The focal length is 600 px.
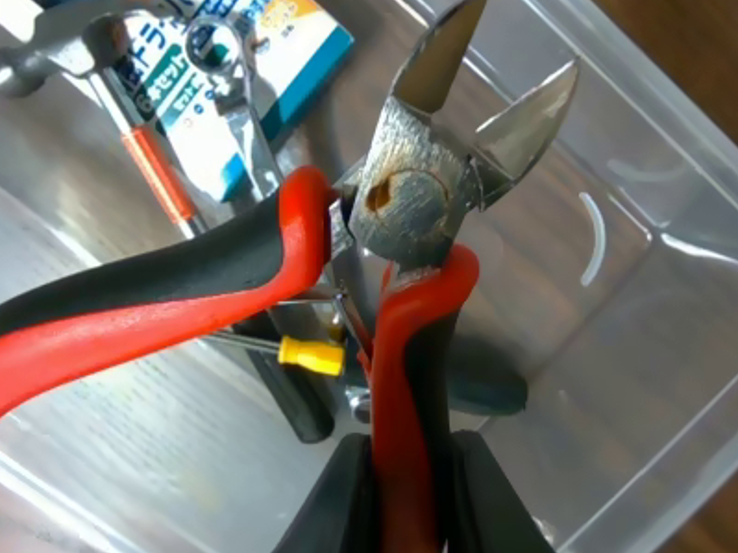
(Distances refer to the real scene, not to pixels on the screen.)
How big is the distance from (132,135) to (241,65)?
4.4 cm

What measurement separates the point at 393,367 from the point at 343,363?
0.149 metres

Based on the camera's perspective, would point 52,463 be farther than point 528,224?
Yes

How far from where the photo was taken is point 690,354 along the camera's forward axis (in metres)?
0.253

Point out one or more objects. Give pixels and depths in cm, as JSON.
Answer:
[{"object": "red-and-black cutting pliers", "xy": [184, 309], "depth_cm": 8.3}]

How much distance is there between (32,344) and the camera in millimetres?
86

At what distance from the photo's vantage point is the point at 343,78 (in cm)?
23.1

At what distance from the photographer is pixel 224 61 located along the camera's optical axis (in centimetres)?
20.6

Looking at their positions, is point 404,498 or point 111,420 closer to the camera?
point 404,498

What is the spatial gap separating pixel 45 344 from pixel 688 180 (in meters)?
0.235

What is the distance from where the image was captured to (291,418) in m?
0.249

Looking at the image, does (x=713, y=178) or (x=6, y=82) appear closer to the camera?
(x=6, y=82)

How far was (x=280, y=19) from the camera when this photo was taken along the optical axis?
0.201 m

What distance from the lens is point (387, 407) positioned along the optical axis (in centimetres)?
8.4

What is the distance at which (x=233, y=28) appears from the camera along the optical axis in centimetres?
20.0

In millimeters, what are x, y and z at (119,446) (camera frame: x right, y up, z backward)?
(-111, -76, -274)

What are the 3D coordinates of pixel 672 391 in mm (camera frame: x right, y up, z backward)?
(133, -50, -257)

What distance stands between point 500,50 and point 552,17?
0.076 feet
